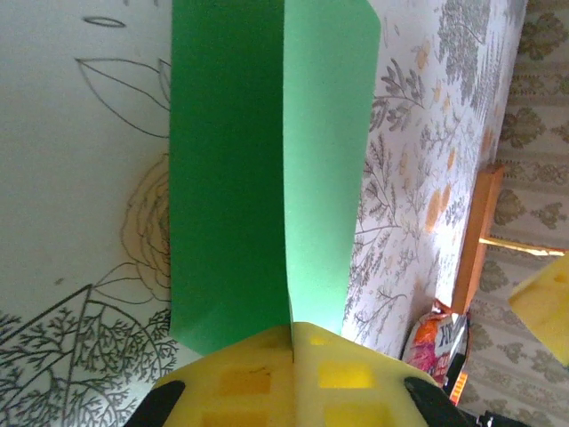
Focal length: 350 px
Q1. The green paper near column 236, row 184, left of the hand or right of it?
A1. Left, judging by the image.

Q2. What's the vertical misalignment between the gripper heading and the green paper near column 236, row 184, seen in the wrist cam? No need to be exact.
A2. About 4 cm up.

